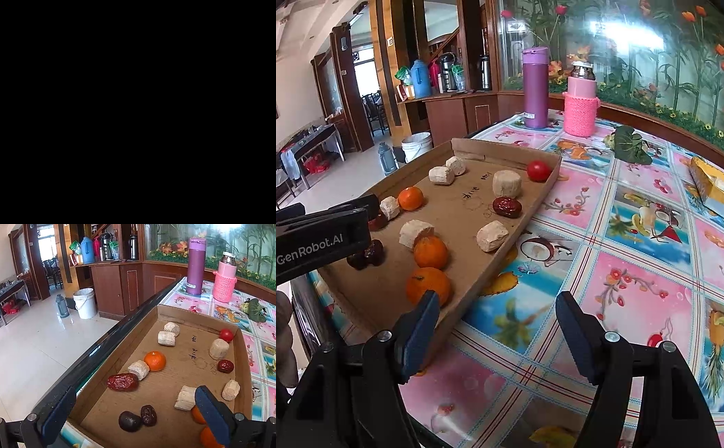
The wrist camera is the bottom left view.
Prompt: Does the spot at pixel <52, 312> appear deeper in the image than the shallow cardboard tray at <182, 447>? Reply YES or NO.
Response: YES

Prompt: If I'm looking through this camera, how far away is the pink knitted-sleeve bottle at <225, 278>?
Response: about 392 mm

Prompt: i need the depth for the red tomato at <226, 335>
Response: about 258 mm

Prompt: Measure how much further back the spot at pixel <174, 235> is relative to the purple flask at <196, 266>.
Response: about 674 mm

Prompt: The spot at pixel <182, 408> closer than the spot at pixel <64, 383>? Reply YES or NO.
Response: YES

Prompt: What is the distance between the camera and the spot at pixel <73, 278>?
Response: about 1839 mm

